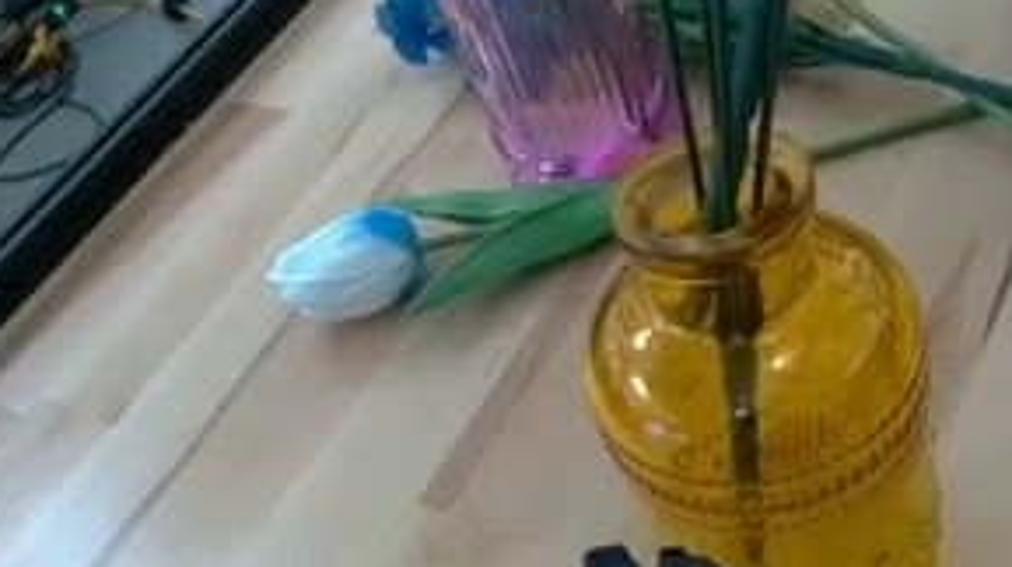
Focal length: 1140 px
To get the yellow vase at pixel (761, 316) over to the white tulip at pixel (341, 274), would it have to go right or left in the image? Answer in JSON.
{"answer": "left"}
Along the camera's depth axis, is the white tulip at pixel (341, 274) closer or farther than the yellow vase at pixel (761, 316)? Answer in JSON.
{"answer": "farther"}
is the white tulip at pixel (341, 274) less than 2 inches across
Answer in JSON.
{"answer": true}
